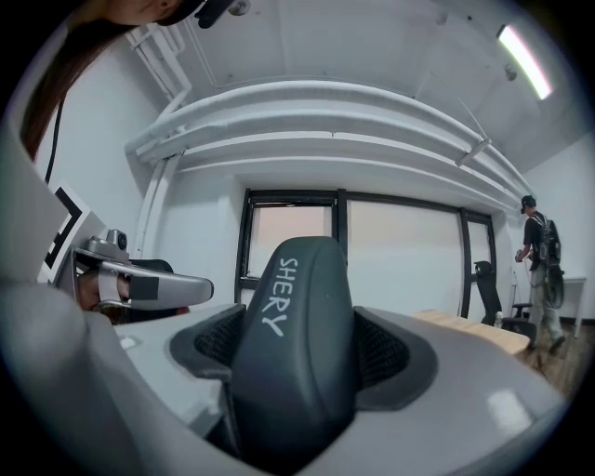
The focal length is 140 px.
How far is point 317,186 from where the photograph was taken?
1.27 m

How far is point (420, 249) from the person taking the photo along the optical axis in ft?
3.91

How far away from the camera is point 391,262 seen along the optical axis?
47.04 inches

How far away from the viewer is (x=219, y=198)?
106.5 centimetres

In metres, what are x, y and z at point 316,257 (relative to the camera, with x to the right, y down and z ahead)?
(0.013, 0.014, 0.095)

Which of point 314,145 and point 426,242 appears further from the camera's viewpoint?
point 426,242

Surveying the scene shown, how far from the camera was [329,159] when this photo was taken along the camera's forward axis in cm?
106.9

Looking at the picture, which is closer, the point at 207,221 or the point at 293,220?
the point at 207,221

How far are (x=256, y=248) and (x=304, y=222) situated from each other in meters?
0.53

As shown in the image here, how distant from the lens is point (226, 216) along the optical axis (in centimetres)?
104.5

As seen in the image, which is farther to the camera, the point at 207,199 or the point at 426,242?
the point at 426,242

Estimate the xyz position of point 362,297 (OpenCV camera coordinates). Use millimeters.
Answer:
(583, 550, 1159)

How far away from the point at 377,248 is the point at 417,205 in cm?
72.9

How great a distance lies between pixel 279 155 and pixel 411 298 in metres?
1.86

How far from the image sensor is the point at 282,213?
1.36 metres

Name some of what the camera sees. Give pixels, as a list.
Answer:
- glasses case (296, 350)

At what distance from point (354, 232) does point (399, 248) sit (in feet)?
1.63

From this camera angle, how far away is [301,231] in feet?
4.34
